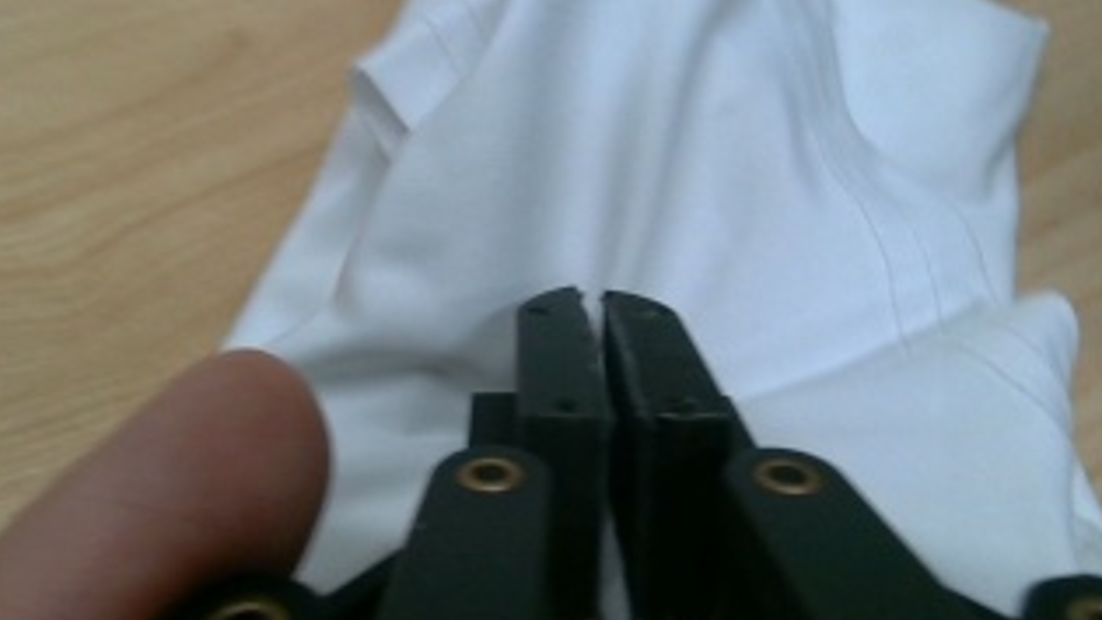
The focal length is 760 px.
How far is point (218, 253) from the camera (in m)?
0.144
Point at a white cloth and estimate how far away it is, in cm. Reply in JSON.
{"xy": [676, 117], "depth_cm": 13.2}
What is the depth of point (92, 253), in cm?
14.2
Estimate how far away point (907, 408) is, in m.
0.103
